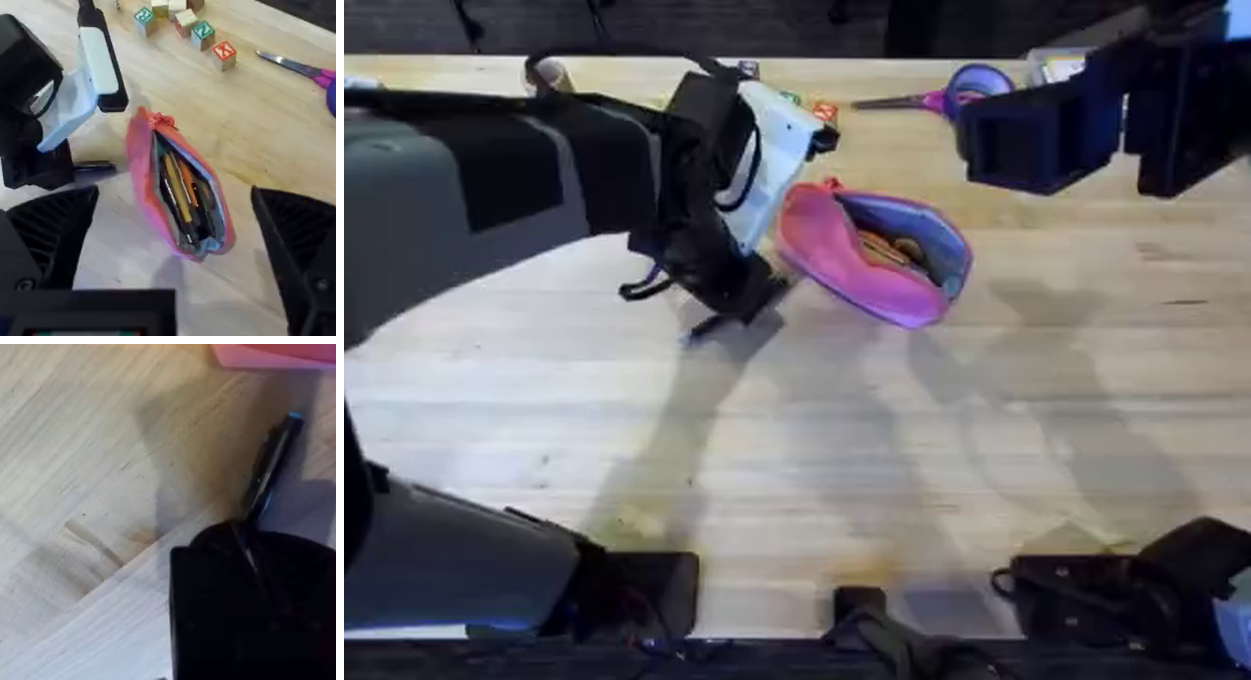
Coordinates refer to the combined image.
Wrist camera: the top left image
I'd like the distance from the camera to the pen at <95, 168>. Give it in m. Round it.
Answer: 0.52 metres.
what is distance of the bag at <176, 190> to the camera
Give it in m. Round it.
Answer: 0.47 metres.
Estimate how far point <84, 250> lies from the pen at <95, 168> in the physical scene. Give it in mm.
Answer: 122 millimetres.
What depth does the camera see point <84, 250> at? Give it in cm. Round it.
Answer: 49 centimetres.
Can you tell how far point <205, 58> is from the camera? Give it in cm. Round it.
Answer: 58 centimetres.
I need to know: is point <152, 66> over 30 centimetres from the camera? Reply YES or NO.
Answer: YES.
